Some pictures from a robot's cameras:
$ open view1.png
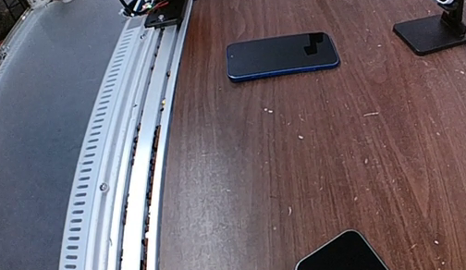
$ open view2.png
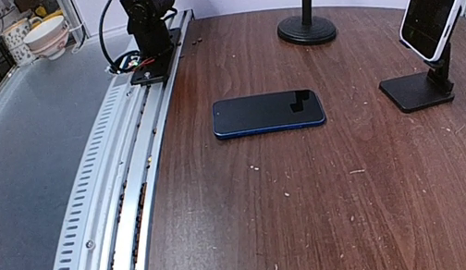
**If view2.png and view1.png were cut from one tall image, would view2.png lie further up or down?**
up

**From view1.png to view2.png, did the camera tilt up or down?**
up

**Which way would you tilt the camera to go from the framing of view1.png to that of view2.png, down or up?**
up

